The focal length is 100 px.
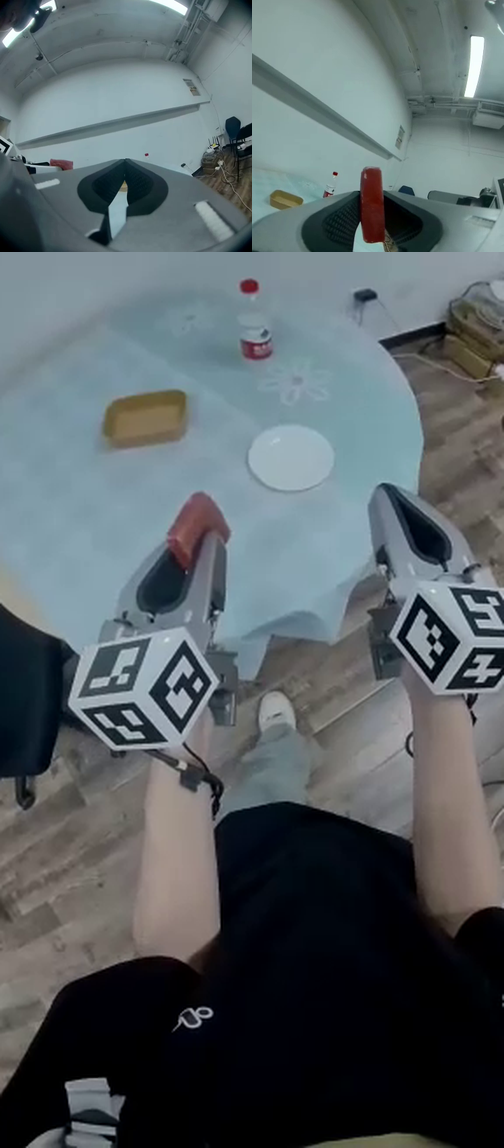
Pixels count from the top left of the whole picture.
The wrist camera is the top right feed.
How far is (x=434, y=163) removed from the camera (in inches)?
97.21

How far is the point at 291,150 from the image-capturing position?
2.400ft

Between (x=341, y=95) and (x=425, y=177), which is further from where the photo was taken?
(x=425, y=177)

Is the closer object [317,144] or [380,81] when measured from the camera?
[317,144]

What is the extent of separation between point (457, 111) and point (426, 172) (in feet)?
6.950

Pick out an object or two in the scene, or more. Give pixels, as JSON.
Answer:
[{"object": "meat", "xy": [372, 204]}]

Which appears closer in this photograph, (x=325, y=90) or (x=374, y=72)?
(x=325, y=90)

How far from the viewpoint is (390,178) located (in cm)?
247.9

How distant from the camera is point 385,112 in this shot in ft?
6.092

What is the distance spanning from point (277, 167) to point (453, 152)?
136.56 inches

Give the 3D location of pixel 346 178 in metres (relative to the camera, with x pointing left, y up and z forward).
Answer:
(0.463, -0.775, 1.323)

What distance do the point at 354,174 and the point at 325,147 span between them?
2.379 ft

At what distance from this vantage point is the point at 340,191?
3.999ft

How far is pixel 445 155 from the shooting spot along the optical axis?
2.451 metres

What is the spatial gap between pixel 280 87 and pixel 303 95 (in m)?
0.232

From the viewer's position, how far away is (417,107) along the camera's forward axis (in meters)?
2.977

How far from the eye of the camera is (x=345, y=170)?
1301mm

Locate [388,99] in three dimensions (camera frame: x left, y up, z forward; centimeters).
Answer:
(-20.5, 50.9, 193.3)
